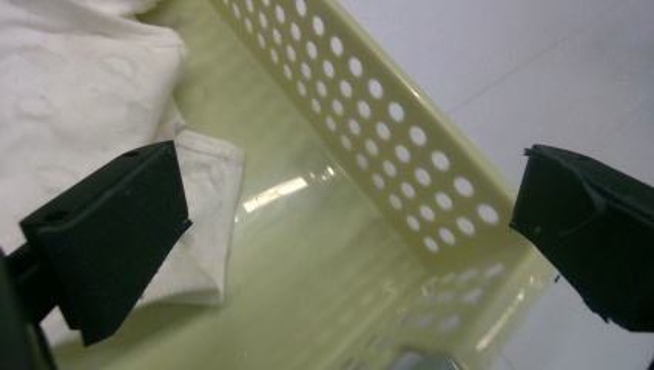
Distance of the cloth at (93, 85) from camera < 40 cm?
yes

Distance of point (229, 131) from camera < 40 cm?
yes

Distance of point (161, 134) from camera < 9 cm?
no

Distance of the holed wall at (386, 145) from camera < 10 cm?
no

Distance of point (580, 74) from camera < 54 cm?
yes

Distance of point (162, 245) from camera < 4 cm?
no

